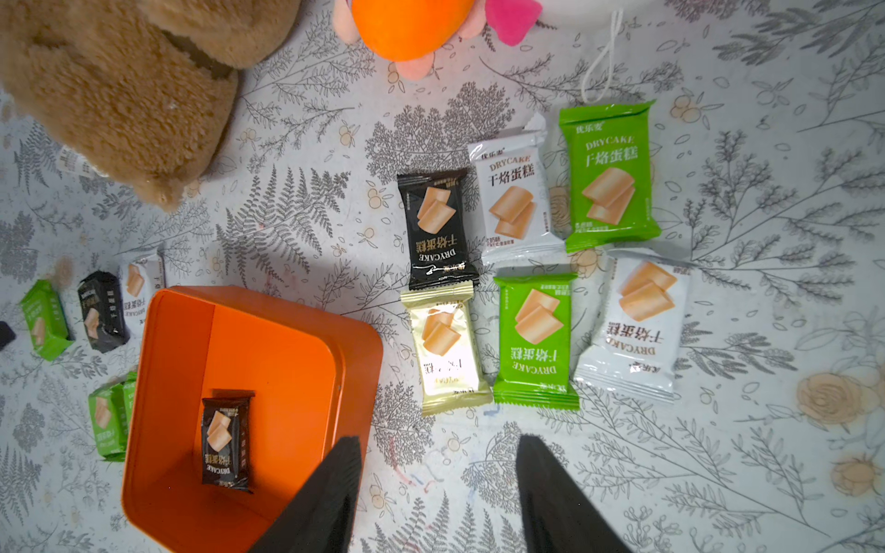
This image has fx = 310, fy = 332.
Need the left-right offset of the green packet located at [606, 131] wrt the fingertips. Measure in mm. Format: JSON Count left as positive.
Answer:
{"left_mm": -102}
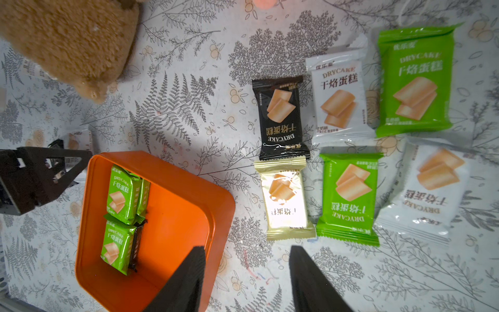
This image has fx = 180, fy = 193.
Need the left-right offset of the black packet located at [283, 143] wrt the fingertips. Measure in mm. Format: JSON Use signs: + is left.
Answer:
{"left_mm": -36}
